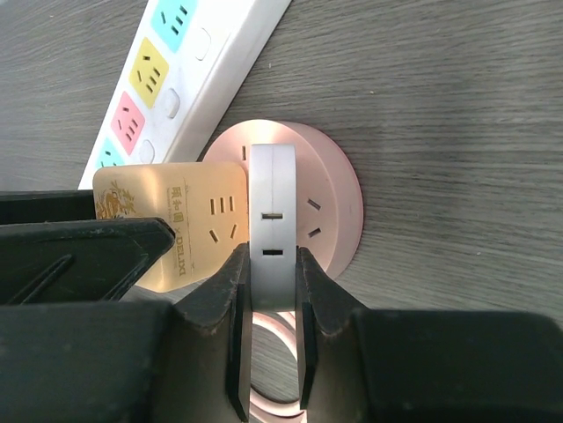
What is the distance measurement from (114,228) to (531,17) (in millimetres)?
177

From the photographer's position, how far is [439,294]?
163mm

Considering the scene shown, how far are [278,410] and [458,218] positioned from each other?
17.4 cm

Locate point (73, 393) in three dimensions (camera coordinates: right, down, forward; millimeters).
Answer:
(-18, 16, 29)

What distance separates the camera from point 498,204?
144mm

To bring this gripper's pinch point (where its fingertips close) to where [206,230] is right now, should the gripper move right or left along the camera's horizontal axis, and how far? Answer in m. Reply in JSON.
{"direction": "left", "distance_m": 0.032}

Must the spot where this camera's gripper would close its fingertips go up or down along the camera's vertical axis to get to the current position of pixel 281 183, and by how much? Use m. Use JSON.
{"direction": "up", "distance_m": 0.028}

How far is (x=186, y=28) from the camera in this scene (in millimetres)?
199

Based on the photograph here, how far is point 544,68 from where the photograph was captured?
0.427 feet

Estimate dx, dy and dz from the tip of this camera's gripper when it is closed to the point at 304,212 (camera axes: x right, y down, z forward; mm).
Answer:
(13, -17, 17)

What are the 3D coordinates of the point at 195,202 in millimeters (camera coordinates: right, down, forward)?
(-39, -4, 155)

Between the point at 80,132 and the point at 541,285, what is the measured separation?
39.5 centimetres

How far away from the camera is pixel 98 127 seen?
0.33m

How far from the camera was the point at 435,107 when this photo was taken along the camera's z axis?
0.505 ft

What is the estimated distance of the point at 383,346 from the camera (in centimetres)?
3.2

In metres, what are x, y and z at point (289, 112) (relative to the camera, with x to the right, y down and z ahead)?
(0.004, -0.057, 0.200)

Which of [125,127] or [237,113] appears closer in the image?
[237,113]

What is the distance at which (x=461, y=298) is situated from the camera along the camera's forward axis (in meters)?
0.16

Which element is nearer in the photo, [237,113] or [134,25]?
[237,113]

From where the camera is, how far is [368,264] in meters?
0.18

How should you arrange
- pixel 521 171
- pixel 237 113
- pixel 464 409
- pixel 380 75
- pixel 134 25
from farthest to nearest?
1. pixel 134 25
2. pixel 237 113
3. pixel 380 75
4. pixel 521 171
5. pixel 464 409

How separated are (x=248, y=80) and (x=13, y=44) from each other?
397 mm

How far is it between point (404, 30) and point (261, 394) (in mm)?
241

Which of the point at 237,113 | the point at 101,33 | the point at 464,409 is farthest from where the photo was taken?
the point at 101,33

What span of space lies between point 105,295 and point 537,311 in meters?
0.17

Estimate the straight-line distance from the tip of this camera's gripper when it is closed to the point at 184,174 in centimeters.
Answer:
5.3

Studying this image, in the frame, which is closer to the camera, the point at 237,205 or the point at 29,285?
the point at 29,285
